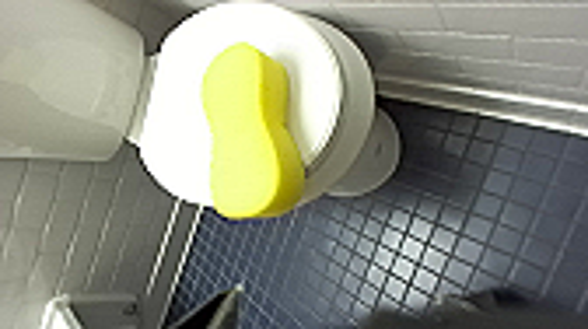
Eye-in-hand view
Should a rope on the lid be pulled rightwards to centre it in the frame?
yes
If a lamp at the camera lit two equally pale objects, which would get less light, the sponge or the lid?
the lid
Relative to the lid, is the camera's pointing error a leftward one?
no
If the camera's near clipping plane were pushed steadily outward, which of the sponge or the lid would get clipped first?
the sponge
